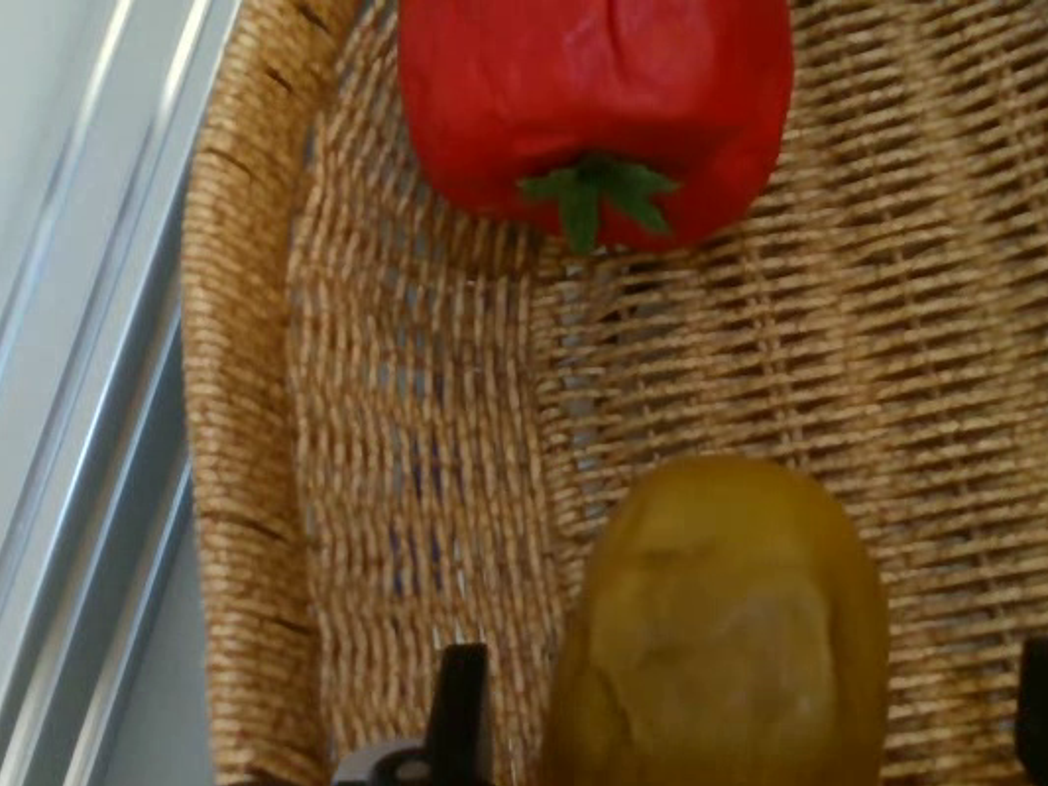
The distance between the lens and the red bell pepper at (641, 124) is 208 mm.
